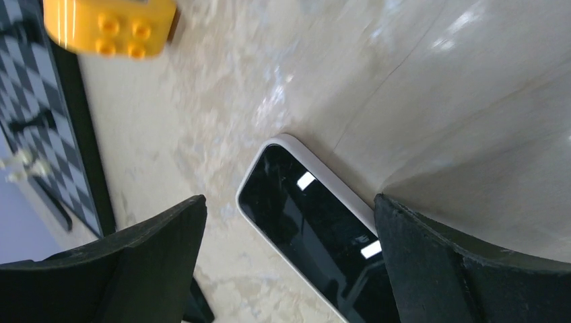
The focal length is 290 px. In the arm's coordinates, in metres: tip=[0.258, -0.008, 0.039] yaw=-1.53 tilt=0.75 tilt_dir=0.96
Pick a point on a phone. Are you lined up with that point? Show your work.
Phone: at (300, 205)
Spot straight below the gripper: (308, 201)
Offset right in the image ≈ -0.005 m
Offset up in the image ≈ -0.004 m
Image right, in the arm's axes = (cos(yaw), sin(yaw)) = (cos(-1.53), sin(-1.53)) = (0.041, -0.999)
Image up, in the arm's axes = (-sin(yaw), cos(yaw)) = (0.999, 0.041)
Move = offset right * image right + offset up * image up = -0.005 * (0.041, -0.999) + (-0.004) * (0.999, 0.041) = (-0.004, 0.005) m
Target = tip + move = (0.258, -0.008) + (-0.004, 0.005) = (0.254, -0.003) m
Distance to move = sqrt((-0.004)^2 + 0.005^2) = 0.006 m
Lined up (within 0.02 m)? 0.006 < 0.02, so yes
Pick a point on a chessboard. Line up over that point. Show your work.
Chessboard: at (40, 87)
Spot straight below the gripper: (308, 201)
Offset right in the image ≈ -0.336 m
Offset up in the image ≈ 0.041 m
Image right, in the arm's axes = (cos(yaw), sin(yaw)) = (cos(-1.53), sin(-1.53)) = (0.041, -0.999)
Image up, in the arm's axes = (-sin(yaw), cos(yaw)) = (0.999, 0.041)
Move = offset right * image right + offset up * image up = -0.336 * (0.041, -0.999) + 0.041 * (0.999, 0.041) = (0.027, 0.337) m
Target = tip + move = (0.258, -0.008) + (0.027, 0.337) = (0.285, 0.329) m
Distance to move = sqrt(0.027^2 + 0.337^2) = 0.338 m
Lined up to begin with (within 0.02 m)? 0.338 >= 0.02, so no
